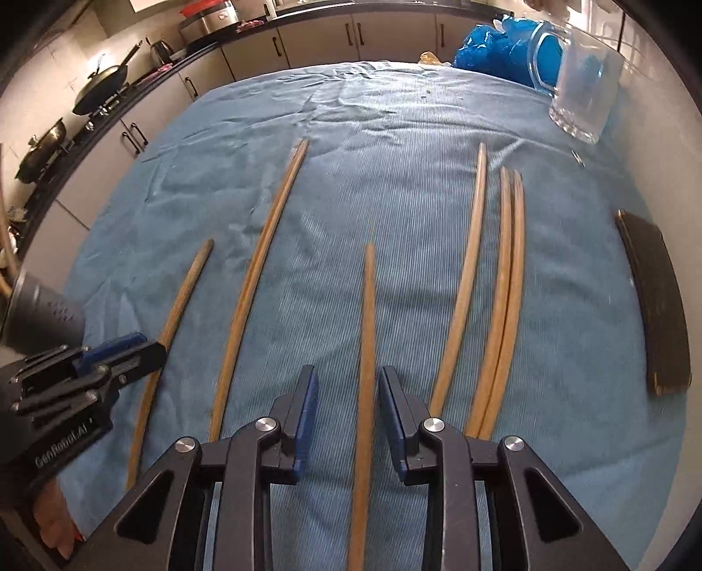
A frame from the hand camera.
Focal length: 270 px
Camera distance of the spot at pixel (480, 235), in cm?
15.0 cm.
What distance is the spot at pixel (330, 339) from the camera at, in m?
0.140 m.
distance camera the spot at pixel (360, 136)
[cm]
20.6 cm.
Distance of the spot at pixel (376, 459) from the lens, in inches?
4.4 in.
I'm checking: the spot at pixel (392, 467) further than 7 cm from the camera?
Yes.
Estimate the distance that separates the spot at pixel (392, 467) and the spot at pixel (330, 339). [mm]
73 mm.
